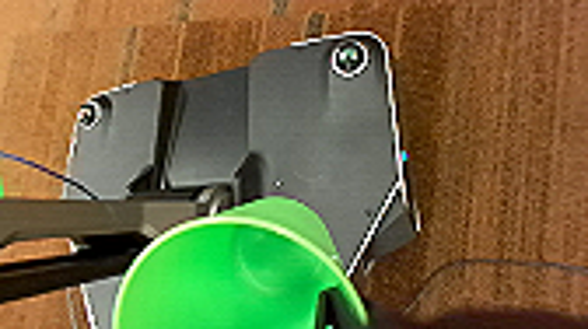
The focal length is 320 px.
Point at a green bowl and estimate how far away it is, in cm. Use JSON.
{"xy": [232, 271], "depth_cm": 18.1}
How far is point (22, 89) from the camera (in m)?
1.18
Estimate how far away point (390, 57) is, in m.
0.46
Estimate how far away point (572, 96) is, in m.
0.61
